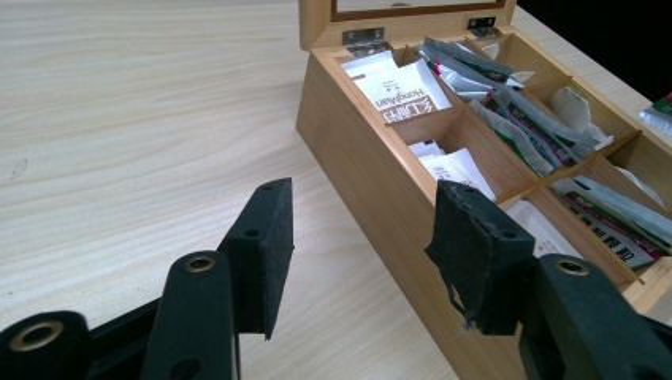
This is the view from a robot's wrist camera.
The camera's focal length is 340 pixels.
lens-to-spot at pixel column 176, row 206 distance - 0.224 m
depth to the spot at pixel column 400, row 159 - 0.189 m
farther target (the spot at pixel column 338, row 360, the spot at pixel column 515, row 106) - the spot at pixel column 515, row 106
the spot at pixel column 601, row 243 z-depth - 0.185 m
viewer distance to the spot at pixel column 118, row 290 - 0.186 m
